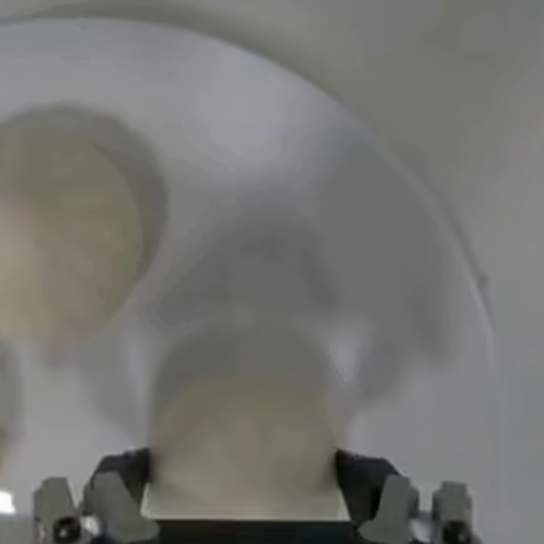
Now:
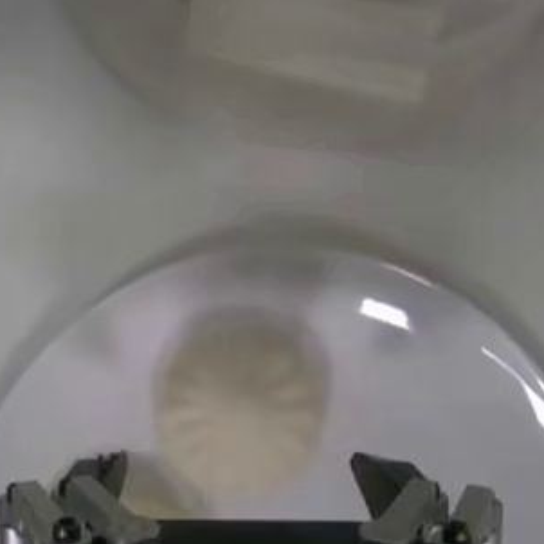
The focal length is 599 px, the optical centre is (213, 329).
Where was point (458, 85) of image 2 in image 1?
out of view
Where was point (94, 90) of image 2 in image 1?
out of view
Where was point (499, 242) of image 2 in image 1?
[385, 45]
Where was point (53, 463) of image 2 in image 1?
out of view
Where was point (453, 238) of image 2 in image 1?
[327, 39]
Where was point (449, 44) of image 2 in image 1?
out of view
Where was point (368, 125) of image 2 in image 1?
out of view
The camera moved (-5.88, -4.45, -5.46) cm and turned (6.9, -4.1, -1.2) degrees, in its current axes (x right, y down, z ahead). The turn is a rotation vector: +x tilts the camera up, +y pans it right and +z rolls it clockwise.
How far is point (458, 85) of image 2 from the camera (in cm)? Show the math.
Same point in image 1: out of view, so can't triangulate
Estimated depth: about 33.7 cm
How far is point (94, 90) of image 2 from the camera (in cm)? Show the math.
Same point in image 1: out of view, so can't triangulate
Estimated depth: about 32.1 cm
